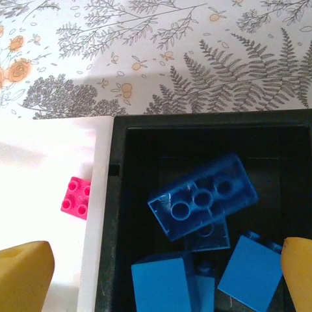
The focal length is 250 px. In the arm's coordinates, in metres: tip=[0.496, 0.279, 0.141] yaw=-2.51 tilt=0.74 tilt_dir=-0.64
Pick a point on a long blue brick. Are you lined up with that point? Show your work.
Long blue brick: pixel (203, 200)
Going straight down, the gripper lands at: (200, 238)
Offset right in the image ≈ 0.006 m
Offset up in the image ≈ 0.024 m
Image right, in the arm's axes = (cos(yaw), sin(yaw)) = (cos(-2.51), sin(-2.51)) = (-0.807, -0.590)
Image up, in the arm's axes = (-sin(yaw), cos(yaw)) = (0.590, -0.807)
Move = offset right · image right + offset up · image up = 0.006 · (-0.807, -0.590) + 0.024 · (0.590, -0.807) = (0.009, -0.023) m
Target = tip + move = (0.496, 0.279) + (0.009, -0.023) = (0.505, 0.256) m
Length of the move = √(0.009² + (-0.023)²) = 0.025 m
Lined up (within 0.02 m)? 0.025 ≥ 0.02, so no
